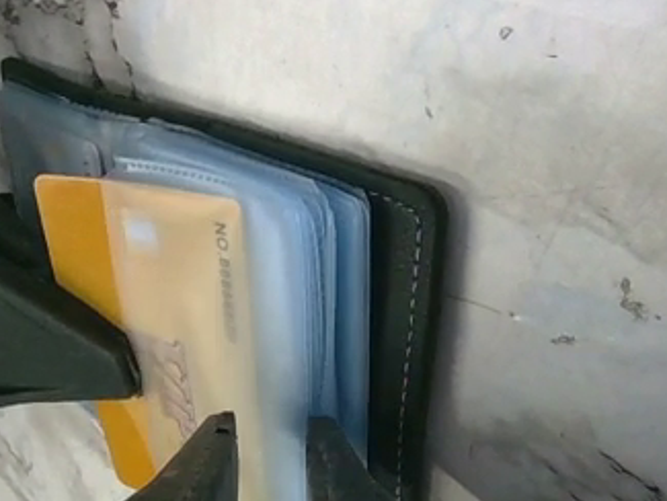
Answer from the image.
Q1. what is distance of point [565, 253] to the camera
A1. Roughly 11.6 cm

Q2. If I'm looking through this camera, how far away is point [481, 493]?
A2. Roughly 13.9 cm

Q3. what depth is point [399, 469] at
A3. Roughly 14.8 cm

Q4. Give me the range from the camera to point [559, 317].
A4. Roughly 11.9 cm

Q5. Please report the distance between the lens and point [273, 444].
A5. Roughly 15.7 cm

